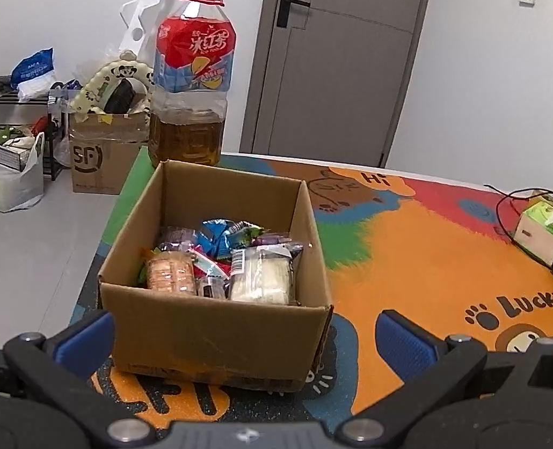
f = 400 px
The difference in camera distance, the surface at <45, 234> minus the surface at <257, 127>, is -0.63 metres.
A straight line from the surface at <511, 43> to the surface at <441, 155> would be 0.66 metres long.
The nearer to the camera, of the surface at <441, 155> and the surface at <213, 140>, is the surface at <213, 140>.
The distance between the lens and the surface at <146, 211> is 0.35 metres.
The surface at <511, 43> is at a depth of 1.25 metres.
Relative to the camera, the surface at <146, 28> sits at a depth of 1.67 metres.
